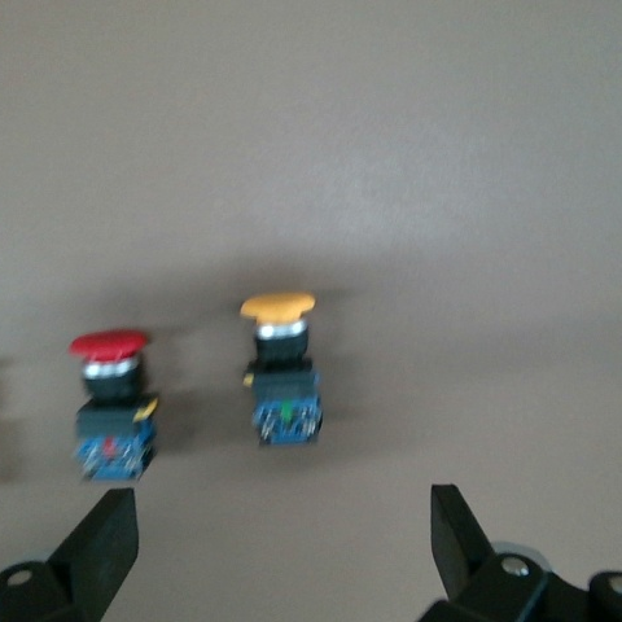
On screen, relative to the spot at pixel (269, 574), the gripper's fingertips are higher.
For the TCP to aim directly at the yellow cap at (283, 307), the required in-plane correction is 6 millimetres left and 50 millimetres up.
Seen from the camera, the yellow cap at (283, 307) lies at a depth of 264 millimetres.
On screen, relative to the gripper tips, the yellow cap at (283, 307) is higher.
